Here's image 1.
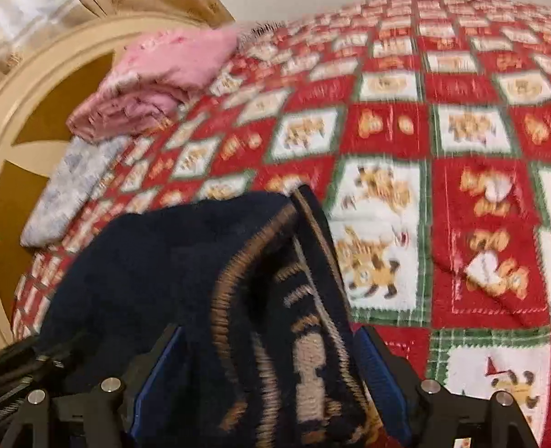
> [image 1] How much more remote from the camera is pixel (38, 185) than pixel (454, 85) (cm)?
about 43.0 cm
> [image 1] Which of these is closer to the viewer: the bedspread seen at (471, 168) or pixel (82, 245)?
the bedspread seen at (471, 168)
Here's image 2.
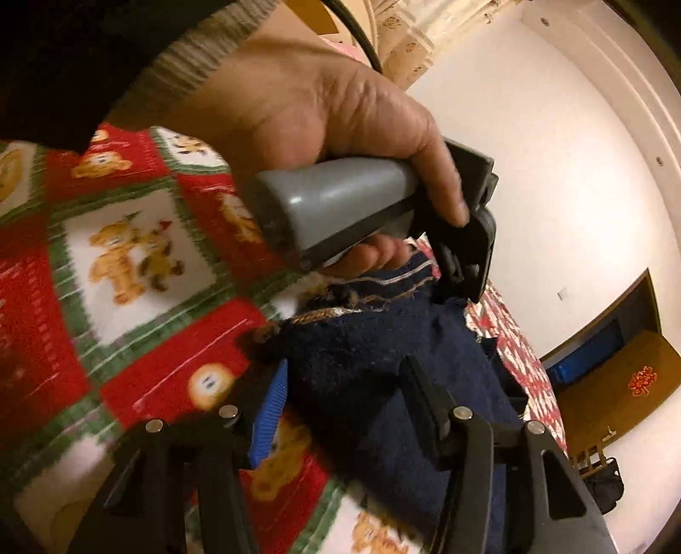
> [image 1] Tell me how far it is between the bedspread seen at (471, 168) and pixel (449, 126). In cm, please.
about 6.1 cm
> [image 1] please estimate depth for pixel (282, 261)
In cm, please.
about 14.6 cm
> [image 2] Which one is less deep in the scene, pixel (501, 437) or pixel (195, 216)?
pixel (501, 437)
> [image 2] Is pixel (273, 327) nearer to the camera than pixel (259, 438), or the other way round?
pixel (259, 438)
